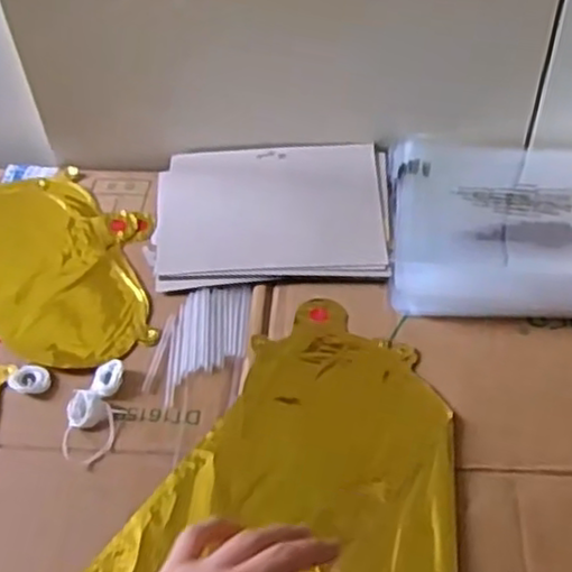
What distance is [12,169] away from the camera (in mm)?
795

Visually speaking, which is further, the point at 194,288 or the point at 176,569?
the point at 194,288

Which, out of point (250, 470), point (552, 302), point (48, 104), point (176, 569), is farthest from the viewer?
point (48, 104)

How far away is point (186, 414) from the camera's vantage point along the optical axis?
0.569m

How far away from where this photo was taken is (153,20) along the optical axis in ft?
2.368

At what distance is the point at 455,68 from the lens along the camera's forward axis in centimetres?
74.3

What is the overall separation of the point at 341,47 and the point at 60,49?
0.251 meters

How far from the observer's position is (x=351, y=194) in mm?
722

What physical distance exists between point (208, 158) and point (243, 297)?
0.190m

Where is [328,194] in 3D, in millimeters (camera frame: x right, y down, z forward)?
(38, -79, 726)

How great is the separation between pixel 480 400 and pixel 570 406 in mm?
64

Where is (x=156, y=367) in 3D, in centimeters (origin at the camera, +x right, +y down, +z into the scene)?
(-10.2, 6.6, 60.0)

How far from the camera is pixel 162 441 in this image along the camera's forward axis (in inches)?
21.87

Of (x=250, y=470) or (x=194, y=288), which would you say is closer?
(x=250, y=470)

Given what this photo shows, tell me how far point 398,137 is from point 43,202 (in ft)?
1.132

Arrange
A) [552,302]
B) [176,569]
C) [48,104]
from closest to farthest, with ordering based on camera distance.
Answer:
[176,569]
[552,302]
[48,104]

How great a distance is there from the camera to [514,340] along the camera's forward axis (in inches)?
23.83

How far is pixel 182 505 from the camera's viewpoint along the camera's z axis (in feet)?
1.675

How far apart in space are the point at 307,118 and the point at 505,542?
446 millimetres

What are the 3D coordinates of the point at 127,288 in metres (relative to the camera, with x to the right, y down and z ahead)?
(-0.135, 0.005, 0.659)

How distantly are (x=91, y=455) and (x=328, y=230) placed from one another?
288 millimetres

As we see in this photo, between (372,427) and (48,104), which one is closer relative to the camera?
(372,427)

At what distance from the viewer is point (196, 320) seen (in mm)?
632
